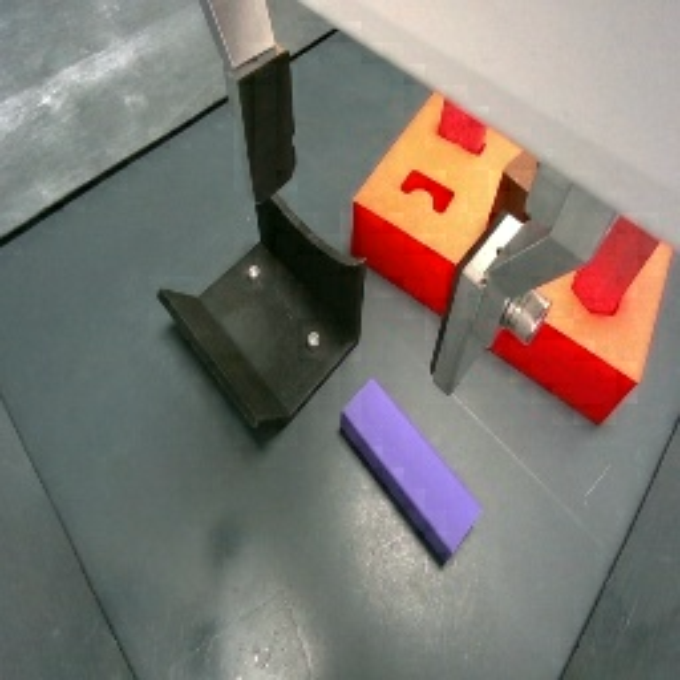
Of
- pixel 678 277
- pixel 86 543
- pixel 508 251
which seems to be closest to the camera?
pixel 508 251

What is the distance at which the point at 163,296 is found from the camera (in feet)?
1.035

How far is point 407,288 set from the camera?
14.24 inches

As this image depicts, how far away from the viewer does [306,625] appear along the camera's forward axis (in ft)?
0.831

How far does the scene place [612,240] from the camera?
0.266m

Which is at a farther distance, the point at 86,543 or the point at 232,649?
the point at 86,543

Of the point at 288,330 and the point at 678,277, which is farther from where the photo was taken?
the point at 678,277

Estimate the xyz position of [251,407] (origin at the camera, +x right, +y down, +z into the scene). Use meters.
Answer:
(-0.054, 0.034, 0.277)

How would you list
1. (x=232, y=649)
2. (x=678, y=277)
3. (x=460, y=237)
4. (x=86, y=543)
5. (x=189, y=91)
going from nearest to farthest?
1. (x=232, y=649)
2. (x=86, y=543)
3. (x=460, y=237)
4. (x=678, y=277)
5. (x=189, y=91)

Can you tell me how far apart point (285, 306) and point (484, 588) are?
21.4cm

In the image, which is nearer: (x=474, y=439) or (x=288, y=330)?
(x=474, y=439)

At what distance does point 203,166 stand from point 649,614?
0.455m

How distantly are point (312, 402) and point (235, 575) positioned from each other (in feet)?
0.346

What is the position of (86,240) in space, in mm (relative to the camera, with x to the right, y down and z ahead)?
(-234, -71, 390)

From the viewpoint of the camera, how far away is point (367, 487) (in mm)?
291

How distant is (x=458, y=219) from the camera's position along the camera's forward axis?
336 mm

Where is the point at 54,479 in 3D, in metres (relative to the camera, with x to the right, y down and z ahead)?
(-0.197, 0.074, 0.291)

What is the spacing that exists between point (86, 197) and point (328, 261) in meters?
0.275

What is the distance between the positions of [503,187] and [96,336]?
332 mm

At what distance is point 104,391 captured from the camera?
0.321m

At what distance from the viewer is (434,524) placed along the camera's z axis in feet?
0.853

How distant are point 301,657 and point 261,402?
0.123 meters

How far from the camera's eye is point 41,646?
219 millimetres
